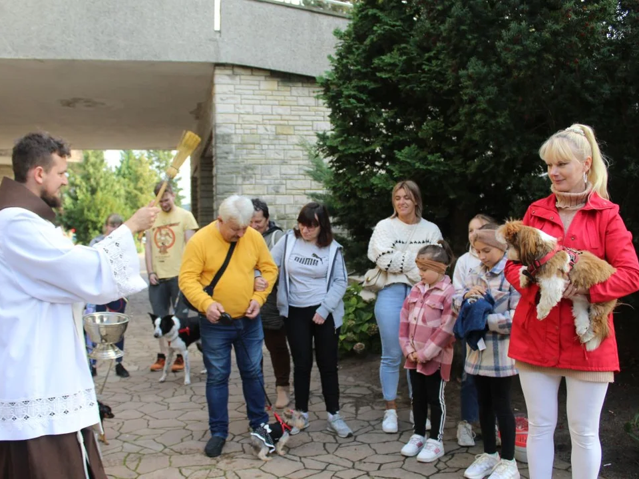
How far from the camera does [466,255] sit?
4269mm

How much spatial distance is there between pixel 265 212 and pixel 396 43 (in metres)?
2.32

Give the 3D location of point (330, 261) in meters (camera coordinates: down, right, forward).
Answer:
(0.18, 0.09, 4.59)

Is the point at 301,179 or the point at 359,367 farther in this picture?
the point at 301,179

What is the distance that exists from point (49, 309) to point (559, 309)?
238 centimetres

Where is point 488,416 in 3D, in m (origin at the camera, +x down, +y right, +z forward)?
(1.14, 1.09, 3.69)

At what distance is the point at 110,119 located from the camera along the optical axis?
45.1 ft

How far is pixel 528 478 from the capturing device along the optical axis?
11.9 ft

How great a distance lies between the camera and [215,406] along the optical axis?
420 centimetres

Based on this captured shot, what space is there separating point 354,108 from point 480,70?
1.96 metres

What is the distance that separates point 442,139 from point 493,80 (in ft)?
4.30

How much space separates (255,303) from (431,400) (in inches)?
56.1

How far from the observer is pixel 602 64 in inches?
145

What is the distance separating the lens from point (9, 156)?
19.5m

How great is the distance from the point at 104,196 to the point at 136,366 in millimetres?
27252

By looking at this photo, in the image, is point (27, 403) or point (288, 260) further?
point (288, 260)

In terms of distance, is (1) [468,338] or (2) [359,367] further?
(2) [359,367]

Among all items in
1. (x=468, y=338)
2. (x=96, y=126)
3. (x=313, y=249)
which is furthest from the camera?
(x=96, y=126)

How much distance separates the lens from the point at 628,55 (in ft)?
11.7

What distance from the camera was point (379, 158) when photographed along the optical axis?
5947 mm

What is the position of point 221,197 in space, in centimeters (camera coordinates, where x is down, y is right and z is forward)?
(-70, -161, 932)

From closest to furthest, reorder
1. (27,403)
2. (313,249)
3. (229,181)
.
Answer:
1. (27,403)
2. (313,249)
3. (229,181)

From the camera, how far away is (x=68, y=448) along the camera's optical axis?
8.24ft
